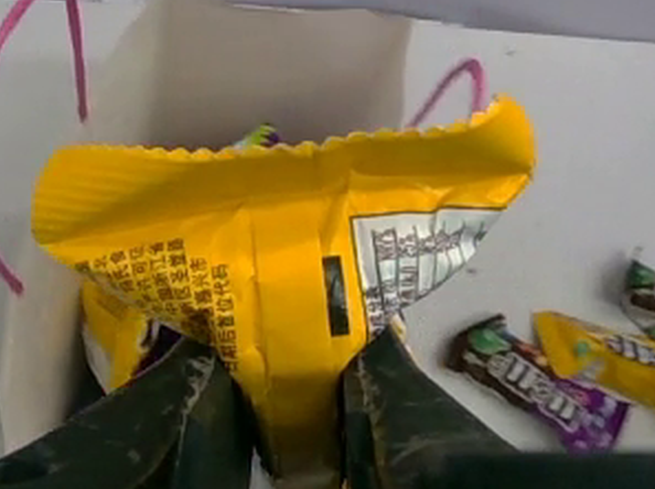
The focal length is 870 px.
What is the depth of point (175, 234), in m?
0.109
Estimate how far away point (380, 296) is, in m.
0.115
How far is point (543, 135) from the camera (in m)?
0.714
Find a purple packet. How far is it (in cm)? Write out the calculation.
Location: (488, 353)
Edge pixels: (461, 332), (616, 439)
Apparent span = √((616 − 461)² + (439 − 332)²) = 188 px
Real span ≈ 12.8 cm
Distance = focal length × real span / apparent span = 870 × 12.8 / 188 = 59.2 cm
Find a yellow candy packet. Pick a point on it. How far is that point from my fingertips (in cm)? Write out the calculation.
Where the fingertips would meet: pixel (300, 317), depth ≈ 14.9 cm
Yellow candy packet: pixel (283, 254), depth ≈ 10.9 cm
Ahead = object depth − fingertip depth = 10.9 − 14.9 = -4.0 cm
Right of the fingertips ≈ -0.1 cm
Down from the fingertips ≈ -1.2 cm
Total distance = √(ahead² + right² + down²) = √((-4.0)² + (-0.1)² + (-1.2)²) = 4.2 cm
